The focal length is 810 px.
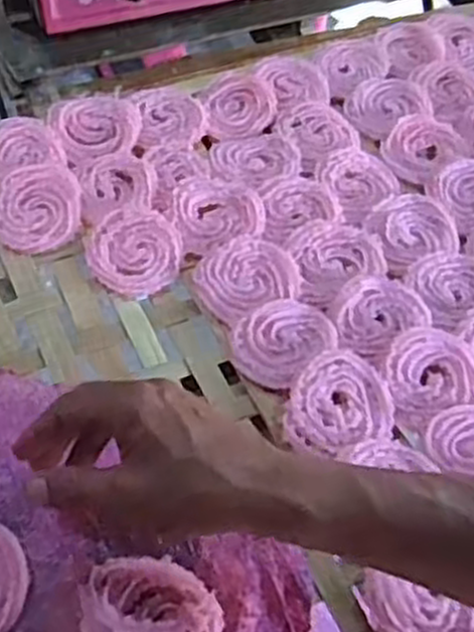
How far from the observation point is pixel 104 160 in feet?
2.150

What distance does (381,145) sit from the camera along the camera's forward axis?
2.304 feet

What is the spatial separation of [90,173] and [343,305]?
0.231 m

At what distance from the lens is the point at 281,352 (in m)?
0.573

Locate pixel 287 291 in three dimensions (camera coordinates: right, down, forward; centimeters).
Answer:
(3.7, -1.9, 60.2)

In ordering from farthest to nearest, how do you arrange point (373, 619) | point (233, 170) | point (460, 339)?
point (233, 170) > point (460, 339) > point (373, 619)

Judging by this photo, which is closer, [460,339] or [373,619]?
[373,619]

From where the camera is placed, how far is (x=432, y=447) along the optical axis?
54.1cm

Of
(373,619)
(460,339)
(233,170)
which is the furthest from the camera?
(233,170)

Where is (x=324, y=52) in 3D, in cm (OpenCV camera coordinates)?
(8.3, -25.2, 75.9)

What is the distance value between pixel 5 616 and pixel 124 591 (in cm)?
6.5

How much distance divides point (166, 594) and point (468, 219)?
1.245ft

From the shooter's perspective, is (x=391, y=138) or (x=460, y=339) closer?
(x=460, y=339)

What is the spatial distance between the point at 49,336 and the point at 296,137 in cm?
28.0

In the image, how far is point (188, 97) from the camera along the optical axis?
2.312 ft

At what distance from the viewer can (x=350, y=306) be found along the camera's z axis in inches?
23.53

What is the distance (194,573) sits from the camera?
463 mm

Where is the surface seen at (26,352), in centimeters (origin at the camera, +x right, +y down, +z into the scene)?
(-14.9, 2.5, 56.4)

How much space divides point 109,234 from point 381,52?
33.5 centimetres

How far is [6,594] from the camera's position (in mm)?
449

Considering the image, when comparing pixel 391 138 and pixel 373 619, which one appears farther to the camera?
pixel 391 138

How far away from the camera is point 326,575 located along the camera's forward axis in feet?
1.612

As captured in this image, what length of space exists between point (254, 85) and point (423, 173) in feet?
0.564
